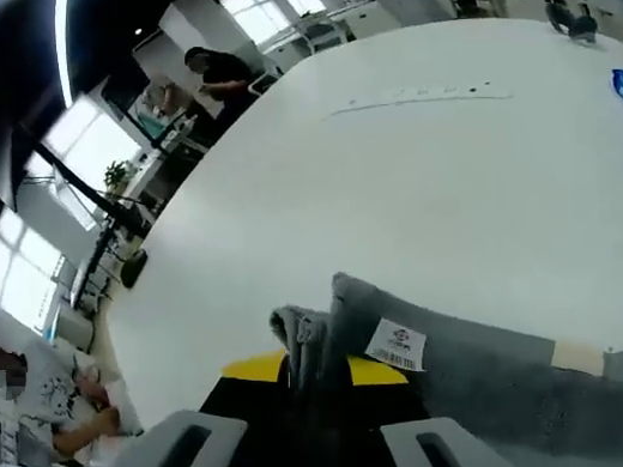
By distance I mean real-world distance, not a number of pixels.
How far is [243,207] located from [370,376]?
0.31 meters

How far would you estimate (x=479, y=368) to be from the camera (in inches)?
4.11

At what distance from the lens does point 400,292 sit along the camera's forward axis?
0.17 metres

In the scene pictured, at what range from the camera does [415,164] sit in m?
0.23

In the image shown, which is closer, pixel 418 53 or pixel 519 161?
pixel 519 161

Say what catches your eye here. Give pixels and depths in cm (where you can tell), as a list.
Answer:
- towel (478,368): 10.5 cm
- white power strip (419,99): 29.9 cm
- white label (397,346): 11.8 cm
- beige tag (578,356)
- table (395,195): 22.4 cm
- windows (256,13)

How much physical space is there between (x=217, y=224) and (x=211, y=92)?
1833 mm

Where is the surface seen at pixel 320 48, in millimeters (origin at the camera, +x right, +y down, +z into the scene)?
(100, -2006, 2203)

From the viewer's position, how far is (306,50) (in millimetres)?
2304

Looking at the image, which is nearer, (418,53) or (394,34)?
(418,53)

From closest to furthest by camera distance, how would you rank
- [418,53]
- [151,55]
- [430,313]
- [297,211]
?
[430,313]
[297,211]
[418,53]
[151,55]

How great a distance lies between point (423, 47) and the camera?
425 mm

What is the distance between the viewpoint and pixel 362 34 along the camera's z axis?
6.138 feet

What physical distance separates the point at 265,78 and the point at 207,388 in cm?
210.2

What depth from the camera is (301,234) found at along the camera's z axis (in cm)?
25.9

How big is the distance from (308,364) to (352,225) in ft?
0.49

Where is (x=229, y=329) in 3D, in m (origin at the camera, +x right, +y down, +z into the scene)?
(-0.082, 0.097, 0.232)

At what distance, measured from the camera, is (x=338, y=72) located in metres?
0.55
